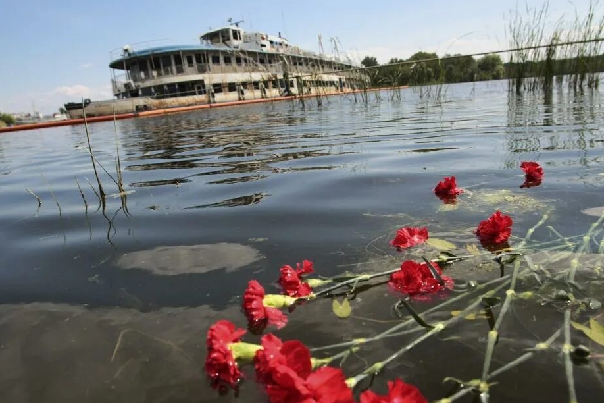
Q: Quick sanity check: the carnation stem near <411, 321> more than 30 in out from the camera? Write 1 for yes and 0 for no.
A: 0
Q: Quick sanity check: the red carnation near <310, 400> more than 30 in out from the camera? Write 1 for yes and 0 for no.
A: 0
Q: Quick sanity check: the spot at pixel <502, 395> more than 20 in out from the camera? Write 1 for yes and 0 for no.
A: 0
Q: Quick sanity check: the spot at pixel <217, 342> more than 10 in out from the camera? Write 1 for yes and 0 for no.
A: 1
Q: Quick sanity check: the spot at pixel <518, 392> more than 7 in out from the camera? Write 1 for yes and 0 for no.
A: 1
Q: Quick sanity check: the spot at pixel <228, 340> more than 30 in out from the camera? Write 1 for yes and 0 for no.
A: 0
